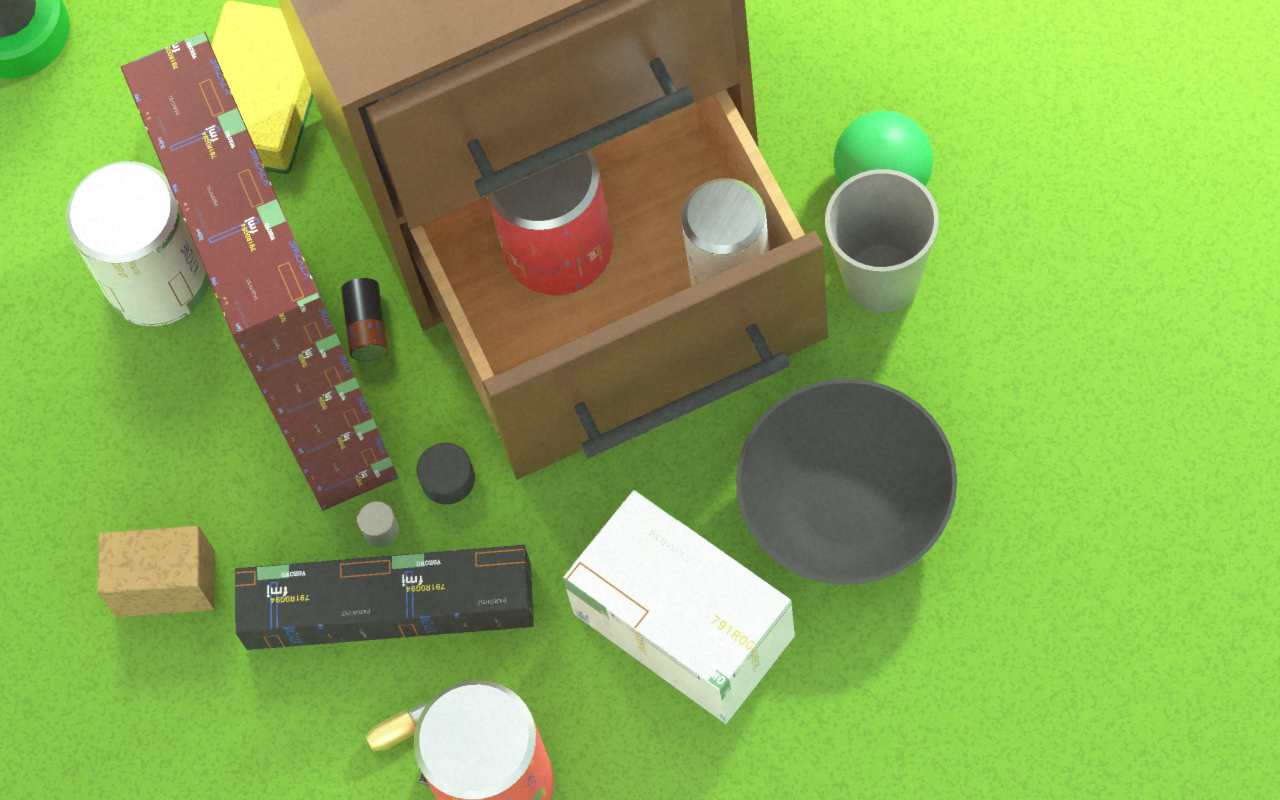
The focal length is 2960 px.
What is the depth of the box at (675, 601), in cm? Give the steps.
Actual size ≈ 13.9 cm
Endpoints: (592, 541), (768, 669)
Apparent size = sqrt((768 - 592)^2 + (669 - 541)^2) = 218 px
Depth = focal length * actual size / apparent size = 2960 * 13.9 / 218 = 188.7 cm
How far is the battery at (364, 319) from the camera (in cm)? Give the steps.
Actual size ≈ 5.6 cm
Endpoints: (358, 278), (370, 359)
Apparent size = sqrt((370 - 358)^2 + (359 - 278)^2) = 82 px
Depth = focal length * actual size / apparent size = 2960 * 5.6 / 82 = 202.1 cm
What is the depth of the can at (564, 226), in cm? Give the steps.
Actual size ≈ 7.2 cm
Endpoints: (501, 244), (607, 214)
Apparent size = sqrt((607 - 501)^2 + (244 - 214)^2) = 110 px
Depth = focal length * actual size / apparent size = 2960 * 7.2 / 110 = 193.7 cm
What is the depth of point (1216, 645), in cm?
187.2
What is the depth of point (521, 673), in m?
1.90
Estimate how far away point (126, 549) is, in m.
1.90
